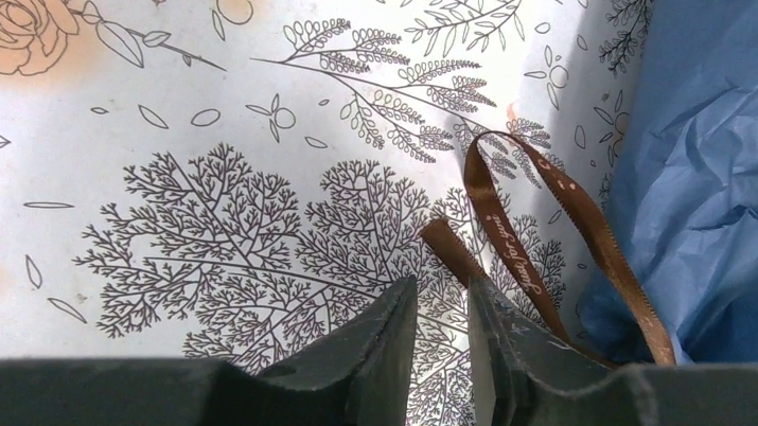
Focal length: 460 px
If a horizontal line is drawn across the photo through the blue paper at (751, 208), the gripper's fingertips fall below it.
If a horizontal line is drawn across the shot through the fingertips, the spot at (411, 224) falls above it.
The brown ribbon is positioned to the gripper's right.
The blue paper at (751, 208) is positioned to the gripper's right.
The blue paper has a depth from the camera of 5.3 inches.
